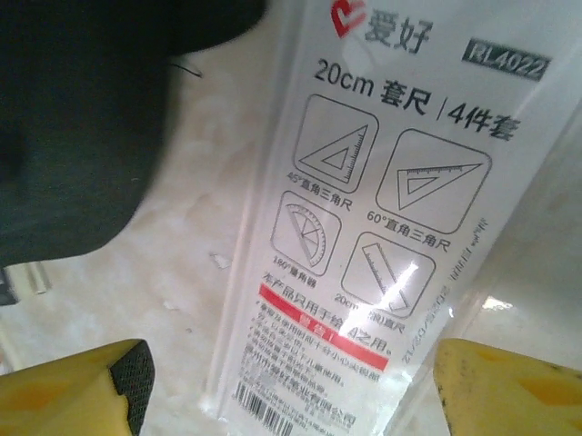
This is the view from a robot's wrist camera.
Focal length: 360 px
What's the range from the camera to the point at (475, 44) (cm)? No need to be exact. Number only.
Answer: 9
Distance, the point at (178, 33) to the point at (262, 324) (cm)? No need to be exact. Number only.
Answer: 12
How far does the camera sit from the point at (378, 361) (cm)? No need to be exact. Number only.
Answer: 13
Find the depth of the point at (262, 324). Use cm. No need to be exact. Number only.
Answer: 16
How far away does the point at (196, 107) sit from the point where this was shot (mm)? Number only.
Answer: 137
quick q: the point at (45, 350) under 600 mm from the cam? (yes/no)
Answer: yes
